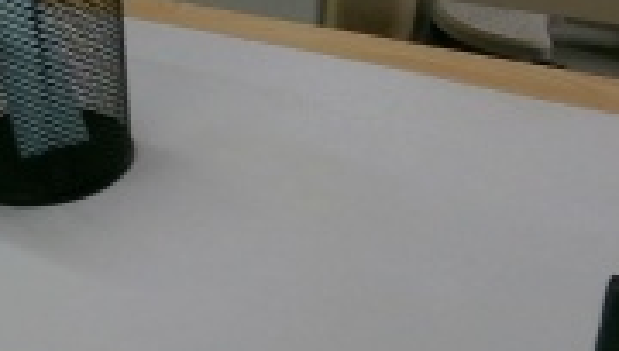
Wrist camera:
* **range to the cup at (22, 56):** 268 millimetres.
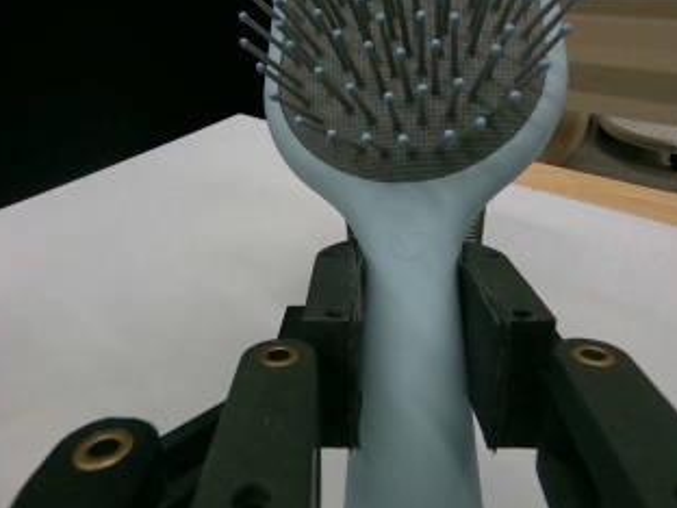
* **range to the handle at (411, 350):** 81 millimetres.
